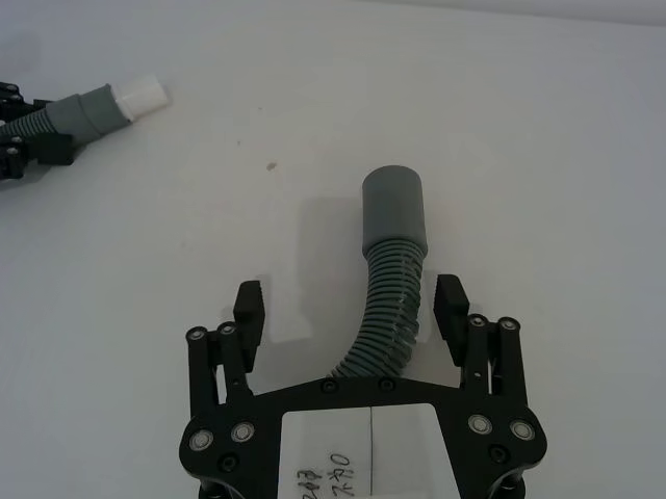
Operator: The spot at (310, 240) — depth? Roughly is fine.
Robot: approximately 20 cm
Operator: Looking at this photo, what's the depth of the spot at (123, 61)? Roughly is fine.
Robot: approximately 27 cm
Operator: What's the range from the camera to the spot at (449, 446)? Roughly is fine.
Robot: approximately 10 cm
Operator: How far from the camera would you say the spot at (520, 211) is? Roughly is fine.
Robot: approximately 19 cm
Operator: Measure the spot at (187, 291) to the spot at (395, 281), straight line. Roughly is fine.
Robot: approximately 10 cm
